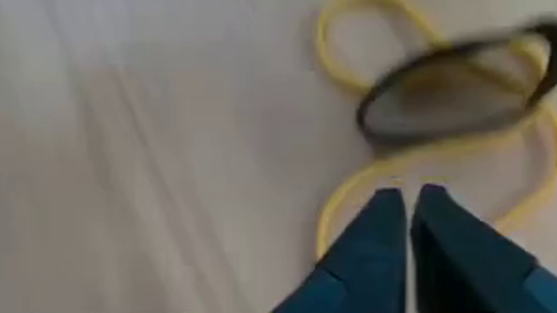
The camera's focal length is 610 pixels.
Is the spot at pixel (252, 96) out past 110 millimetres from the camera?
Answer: Yes
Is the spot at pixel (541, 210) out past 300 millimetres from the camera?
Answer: No
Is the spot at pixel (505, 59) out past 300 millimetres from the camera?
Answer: No
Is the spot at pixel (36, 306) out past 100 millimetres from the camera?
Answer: Yes
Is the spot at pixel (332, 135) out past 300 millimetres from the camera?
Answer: No
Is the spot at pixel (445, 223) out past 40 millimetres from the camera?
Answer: Yes
